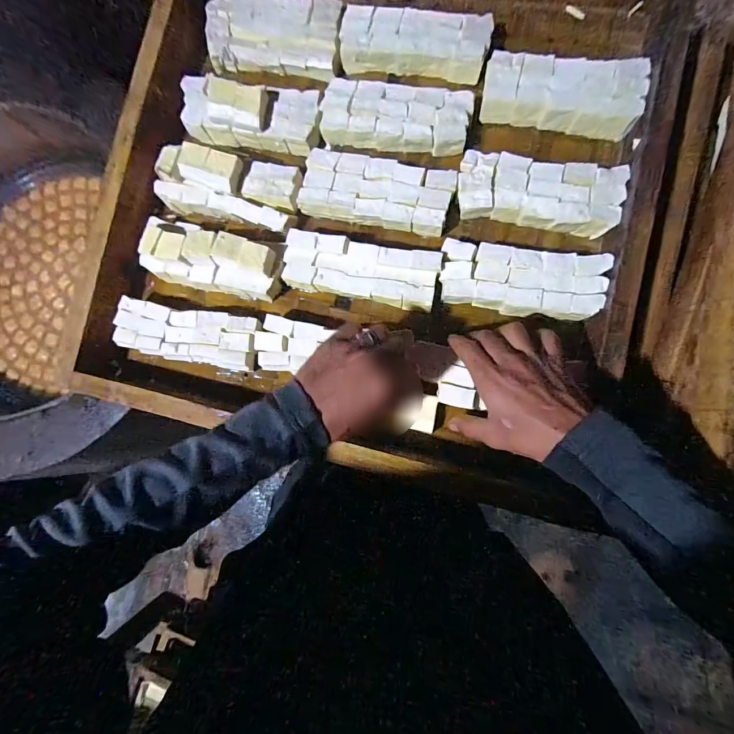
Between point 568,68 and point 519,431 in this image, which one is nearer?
point 519,431

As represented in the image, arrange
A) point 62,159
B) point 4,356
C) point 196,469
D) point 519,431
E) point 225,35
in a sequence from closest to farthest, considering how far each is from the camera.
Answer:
point 196,469 → point 519,431 → point 225,35 → point 4,356 → point 62,159

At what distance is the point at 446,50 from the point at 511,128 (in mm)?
116

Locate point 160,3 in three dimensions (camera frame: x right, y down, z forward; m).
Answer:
(-0.253, -0.445, 0.447)

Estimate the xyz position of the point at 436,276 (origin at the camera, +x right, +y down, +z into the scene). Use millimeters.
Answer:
(77, -100, 403)

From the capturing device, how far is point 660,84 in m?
0.375

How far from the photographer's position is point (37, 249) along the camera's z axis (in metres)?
1.182

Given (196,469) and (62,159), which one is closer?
(196,469)

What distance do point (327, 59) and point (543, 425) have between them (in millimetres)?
489

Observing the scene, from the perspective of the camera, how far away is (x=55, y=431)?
0.870 m

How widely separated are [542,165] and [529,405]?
0.269 m

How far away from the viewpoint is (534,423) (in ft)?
0.952

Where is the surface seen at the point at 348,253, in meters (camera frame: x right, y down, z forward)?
(-0.021, -0.126, 0.405)

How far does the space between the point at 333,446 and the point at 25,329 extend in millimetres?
1307

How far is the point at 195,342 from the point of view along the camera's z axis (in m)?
0.423

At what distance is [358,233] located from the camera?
0.444m

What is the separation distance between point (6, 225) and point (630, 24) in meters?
1.709

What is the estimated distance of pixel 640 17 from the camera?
1.403ft

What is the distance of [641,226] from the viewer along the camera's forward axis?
362mm

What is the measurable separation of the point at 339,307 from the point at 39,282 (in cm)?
125.4

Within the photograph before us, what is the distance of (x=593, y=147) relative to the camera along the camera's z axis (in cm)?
42.0

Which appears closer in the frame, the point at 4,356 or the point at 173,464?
the point at 173,464

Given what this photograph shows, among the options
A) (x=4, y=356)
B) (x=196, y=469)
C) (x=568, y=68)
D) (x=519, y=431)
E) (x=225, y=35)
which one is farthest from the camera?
(x=4, y=356)
